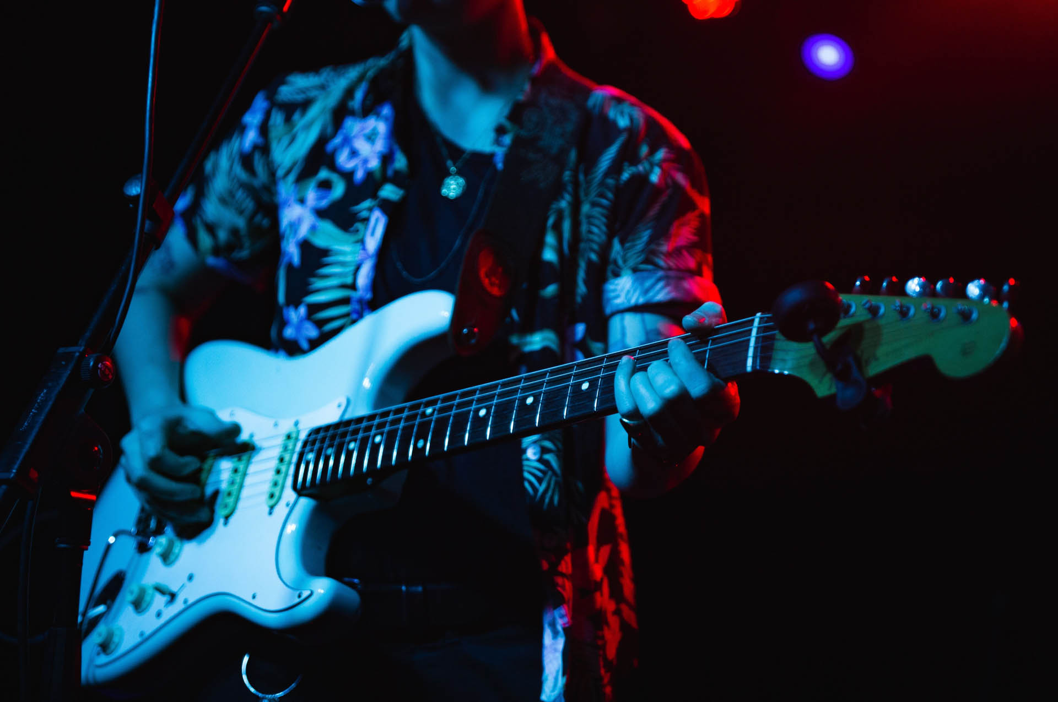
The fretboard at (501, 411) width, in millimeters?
The fretboard at (501, 411) is roughly 52 mm across.
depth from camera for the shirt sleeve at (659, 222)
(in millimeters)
From where the picture was taken, the shirt sleeve at (659, 222) is about 1060 mm away.
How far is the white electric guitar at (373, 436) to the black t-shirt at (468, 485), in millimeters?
The white electric guitar at (373, 436) and the black t-shirt at (468, 485) sit about 109 mm from each other.
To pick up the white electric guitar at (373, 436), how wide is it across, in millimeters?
The white electric guitar at (373, 436) has a width of 278 mm.
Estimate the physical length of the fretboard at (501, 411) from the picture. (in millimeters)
From one end to the other, the fretboard at (501, 411) is roughly 463 mm.
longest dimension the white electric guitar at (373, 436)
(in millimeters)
In the real world, the longest dimension of the white electric guitar at (373, 436) is about 920 mm.
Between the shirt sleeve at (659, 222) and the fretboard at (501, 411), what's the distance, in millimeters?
The shirt sleeve at (659, 222) and the fretboard at (501, 411) are 280 mm apart.
